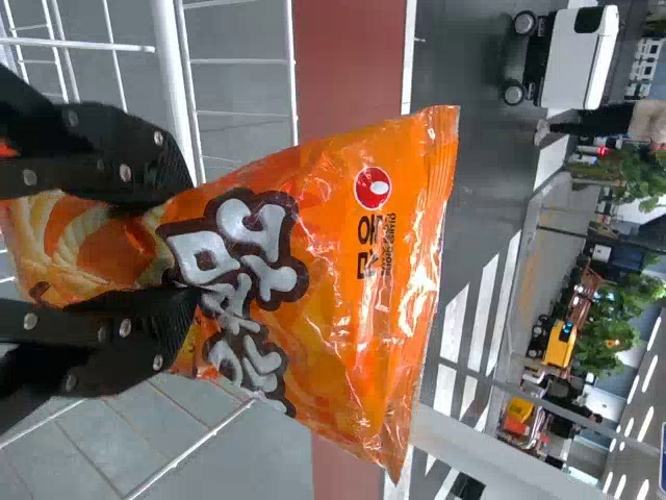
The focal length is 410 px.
i need the depth for the surface at 437,29
(A) 5.95 m
(B) 2.39 m
(C) 3.77 m
(D) 1.51 m
(B)
Let me know the depth of the surface at 606,38.
(A) 1.44 m
(B) 2.95 m
(C) 0.34 m
(D) 0.70 m
(B)
From this vantage point, how far off is the surface at 410,22?
(A) 12.99 m
(B) 3.85 m
(C) 2.09 m
(D) 7.07 m
(C)
Calculate the distance from the surface at 410,22 to the surface at 605,45.
(A) 1.85 m
(B) 3.16 m
(A)
Work out how far the surface at 446,91 is from the camera's viewpoint.
(A) 2.67 m
(B) 6.20 m
(C) 4.07 m
(D) 1.75 m
(A)
Along the viewing direction, how far away is the surface at 605,45?
(A) 5.65 m
(B) 2.98 m
(B)
Guess how far the surface at 510,177 is from the lens.
(A) 1.95 m
(B) 0.45 m
(C) 4.05 m
(D) 0.94 m
(C)
How far do you reckon the surface at 474,184 is from the surface at 606,38?
(A) 0.78 m
(B) 1.37 m
(B)
